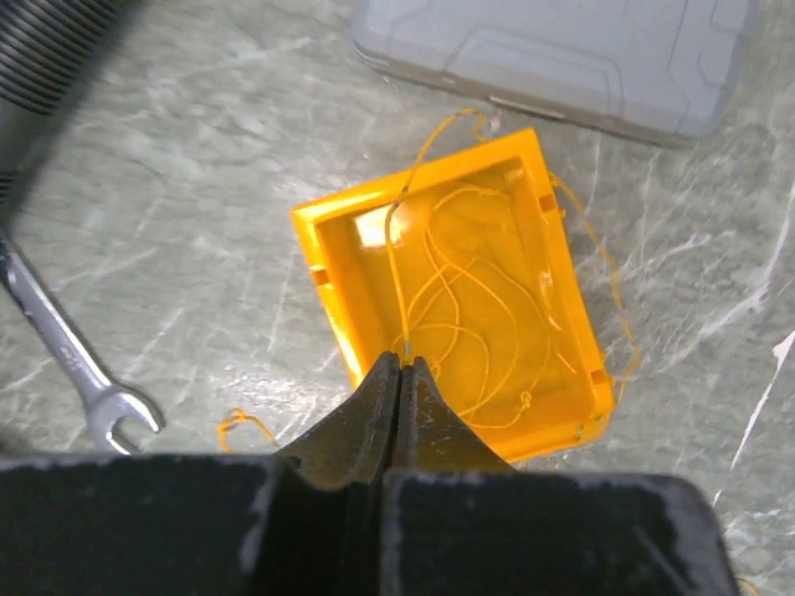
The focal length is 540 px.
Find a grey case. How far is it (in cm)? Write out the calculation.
Position in the image: (621, 67)
Edge pixels: (385, 72), (738, 72)
Size in pixels = 738 - 385 = 353 px
True size ~ 18.1 cm
Distance = focal length * true size / size in pixels = 540 * 18.1 / 353 = 27.7 cm
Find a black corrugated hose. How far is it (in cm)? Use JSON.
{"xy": [32, 40], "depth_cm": 27.0}
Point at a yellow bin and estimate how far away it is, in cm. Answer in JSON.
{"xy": [504, 342], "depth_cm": 33.6}
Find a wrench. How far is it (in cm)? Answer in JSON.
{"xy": [113, 402], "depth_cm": 33.7}
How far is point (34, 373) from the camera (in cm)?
34.2
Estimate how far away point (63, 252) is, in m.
0.329
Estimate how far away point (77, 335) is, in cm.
33.7
